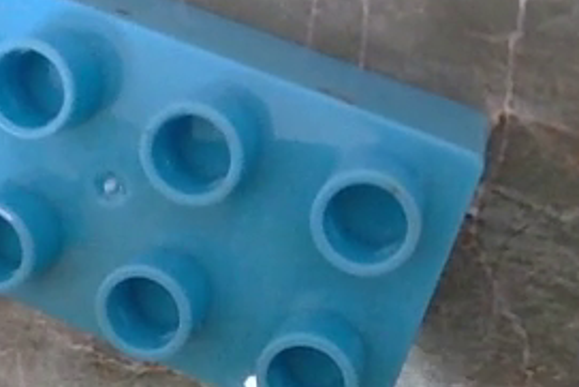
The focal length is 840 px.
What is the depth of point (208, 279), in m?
0.08
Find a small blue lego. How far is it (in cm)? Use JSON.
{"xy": [214, 195], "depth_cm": 7.4}
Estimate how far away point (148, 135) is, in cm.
7.3
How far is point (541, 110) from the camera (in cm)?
8.9
